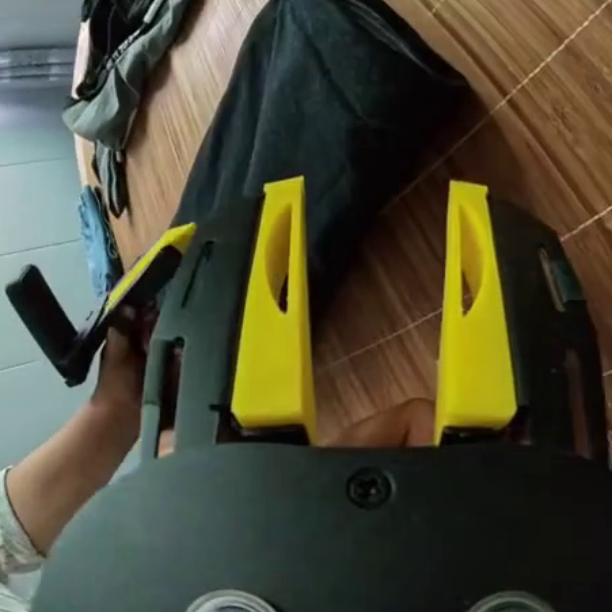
closer to camera: the spot at <419, 217> or the spot at <566, 204>?
a: the spot at <566, 204> b: the spot at <419, 217>
a
What is the distance between the camera and the spot at <472, 76>?
a: 14.0 inches b: 67.2 inches c: 30.7 inches d: 6.4 inches
d
what's the real distance the spot at <604, 31> to the spot at <566, 204>
a: 3.4 inches b: 1.9 inches c: 1.0 inches d: 6.2 inches
a
